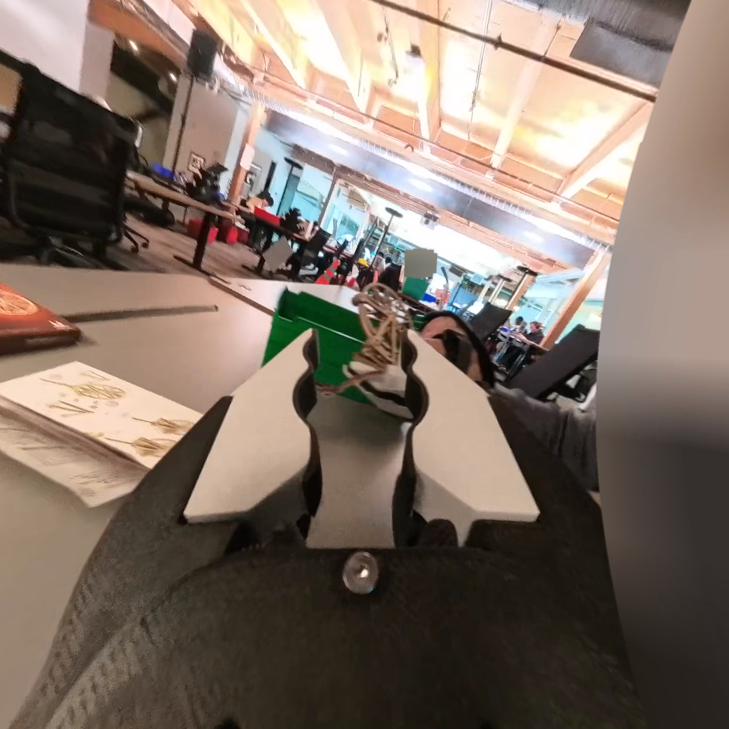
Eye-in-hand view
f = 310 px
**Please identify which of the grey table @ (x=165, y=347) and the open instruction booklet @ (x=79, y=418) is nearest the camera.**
The nearer one is the open instruction booklet.

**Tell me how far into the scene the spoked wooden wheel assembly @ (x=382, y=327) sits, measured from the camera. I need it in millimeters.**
It's about 219 mm away.

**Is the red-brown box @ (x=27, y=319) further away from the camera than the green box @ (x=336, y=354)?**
No.

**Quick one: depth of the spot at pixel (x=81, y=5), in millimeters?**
The camera is 4776 mm from the spot at pixel (x=81, y=5).

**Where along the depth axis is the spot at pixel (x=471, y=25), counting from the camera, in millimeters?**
It's about 3221 mm away.

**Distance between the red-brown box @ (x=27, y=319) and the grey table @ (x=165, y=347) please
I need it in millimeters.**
Estimated: 128 mm.

